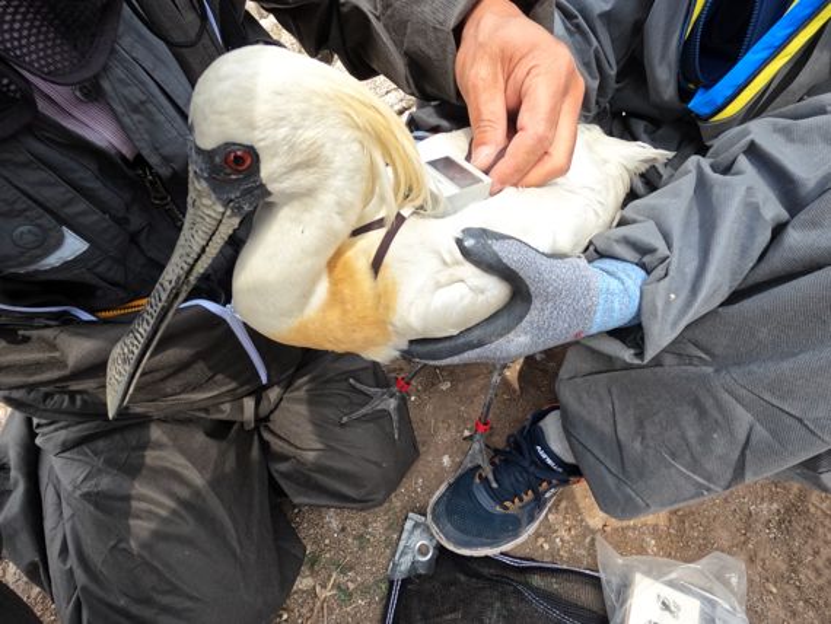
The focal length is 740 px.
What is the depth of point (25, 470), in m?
0.784
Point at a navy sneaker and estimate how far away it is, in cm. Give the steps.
Position in the image: (503, 503)
Edges: (443, 544), (559, 416)
Span in the image = √((559 − 443)² + (544 − 416)²) = 173 px
Real span ≈ 19.4 cm
Distance from the camera = focal length × real span ÷ span in the image = 740 × 19.4 ÷ 173 = 83.0 cm
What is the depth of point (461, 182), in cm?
62.8
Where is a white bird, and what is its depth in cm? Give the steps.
Position in the image: (340, 190)
Edges: (187, 216), (620, 207)
Span in the image = √((620 − 187)² + (216 − 207)²) = 433 px
Real span ≈ 34.3 cm
Distance from the camera = focal length × real span ÷ span in the image = 740 × 34.3 ÷ 433 = 58.6 cm
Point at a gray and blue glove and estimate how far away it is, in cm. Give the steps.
Position in the image: (538, 302)
Edges: (404, 352), (646, 276)
Span in the image = √((646 − 404)² + (352 − 276)²) = 254 px
Real span ≈ 20.7 cm
Distance from the camera = focal length × real span ÷ span in the image = 740 × 20.7 ÷ 254 = 60.3 cm
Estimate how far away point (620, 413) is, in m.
0.693
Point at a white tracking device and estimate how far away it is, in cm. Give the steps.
Position in the image: (457, 181)
Edges: (424, 164), (487, 196)
Span in the image = √((487 − 424)² + (196 − 164)²) = 71 px
Real span ≈ 6.0 cm
Distance from the camera = focal length × real span ÷ span in the image = 740 × 6.0 ÷ 71 = 62.5 cm
